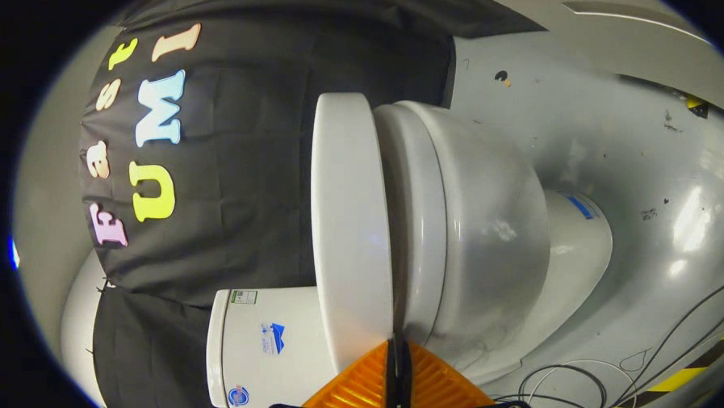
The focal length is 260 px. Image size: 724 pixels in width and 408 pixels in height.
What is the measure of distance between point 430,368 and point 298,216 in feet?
3.47

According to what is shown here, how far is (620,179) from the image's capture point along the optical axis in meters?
0.31

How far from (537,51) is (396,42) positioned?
55.2 centimetres

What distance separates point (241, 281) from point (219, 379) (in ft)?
2.92

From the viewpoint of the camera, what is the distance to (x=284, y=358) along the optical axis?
407 mm

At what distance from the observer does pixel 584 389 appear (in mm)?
236

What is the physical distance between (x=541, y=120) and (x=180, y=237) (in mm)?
1528

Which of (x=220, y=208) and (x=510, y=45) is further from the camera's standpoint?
(x=220, y=208)

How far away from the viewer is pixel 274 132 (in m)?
0.96

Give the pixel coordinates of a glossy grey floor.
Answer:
[670,197]

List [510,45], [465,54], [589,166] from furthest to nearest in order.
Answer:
[465,54]
[510,45]
[589,166]

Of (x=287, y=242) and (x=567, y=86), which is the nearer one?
(x=567, y=86)

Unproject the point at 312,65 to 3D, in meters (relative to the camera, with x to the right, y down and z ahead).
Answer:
(-0.208, -0.605, 0.870)

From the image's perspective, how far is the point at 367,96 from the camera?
92.3cm

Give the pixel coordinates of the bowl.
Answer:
[493, 231]

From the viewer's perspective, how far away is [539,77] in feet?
1.61

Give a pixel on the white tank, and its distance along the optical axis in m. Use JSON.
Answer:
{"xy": [266, 347], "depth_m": 0.423}

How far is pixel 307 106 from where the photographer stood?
3.053 ft

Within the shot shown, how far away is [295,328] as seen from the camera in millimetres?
475

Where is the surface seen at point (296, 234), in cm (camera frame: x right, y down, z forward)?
(-29.1, 14.8, 113.6)

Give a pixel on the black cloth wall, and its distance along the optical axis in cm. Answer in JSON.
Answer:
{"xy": [241, 174], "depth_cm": 102.7}
